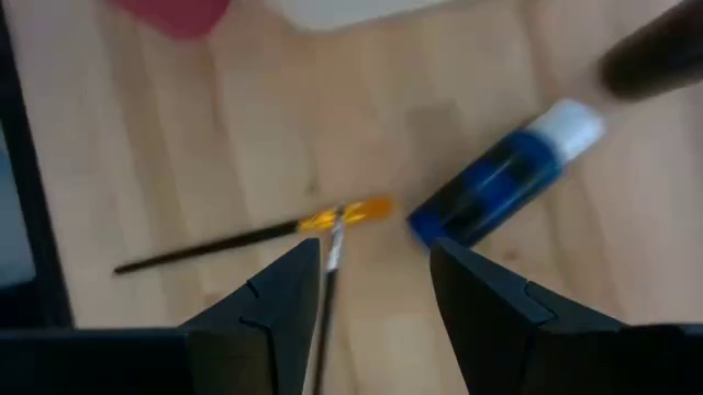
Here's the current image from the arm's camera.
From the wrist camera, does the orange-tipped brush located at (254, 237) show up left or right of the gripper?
left
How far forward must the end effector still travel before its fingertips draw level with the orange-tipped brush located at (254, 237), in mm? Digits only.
97
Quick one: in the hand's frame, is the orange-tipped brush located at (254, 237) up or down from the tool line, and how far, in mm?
45 down
